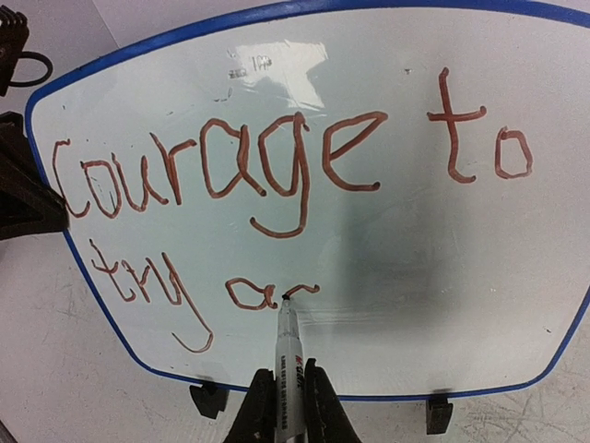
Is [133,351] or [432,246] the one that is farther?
[133,351]

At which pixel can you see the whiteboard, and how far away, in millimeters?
(442, 277), 124 millimeters

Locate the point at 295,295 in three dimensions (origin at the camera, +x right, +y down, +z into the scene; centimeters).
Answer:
(0.4, 3.3, 14.4)

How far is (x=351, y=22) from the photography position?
8.5 centimetres

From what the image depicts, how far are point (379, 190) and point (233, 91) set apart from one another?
0.063 meters

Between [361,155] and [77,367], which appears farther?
[77,367]

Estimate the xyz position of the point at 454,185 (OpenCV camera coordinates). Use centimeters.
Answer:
(6.1, -1.4, 10.4)

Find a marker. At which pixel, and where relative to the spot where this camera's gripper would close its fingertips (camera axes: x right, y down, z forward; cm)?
(287, 355), offset (-0.2, -0.6, 0.9)

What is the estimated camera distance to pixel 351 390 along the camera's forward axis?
175mm

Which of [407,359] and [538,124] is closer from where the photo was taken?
[538,124]

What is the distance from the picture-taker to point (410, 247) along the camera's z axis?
0.120m

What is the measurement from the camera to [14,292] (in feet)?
1.062

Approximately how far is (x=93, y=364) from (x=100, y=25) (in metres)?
0.770

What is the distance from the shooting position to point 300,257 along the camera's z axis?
13.2 cm

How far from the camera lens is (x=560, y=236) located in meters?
0.102

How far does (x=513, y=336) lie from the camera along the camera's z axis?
0.133m

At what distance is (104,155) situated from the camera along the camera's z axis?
0.127 meters

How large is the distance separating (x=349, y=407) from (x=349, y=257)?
135mm

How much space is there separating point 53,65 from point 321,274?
755mm
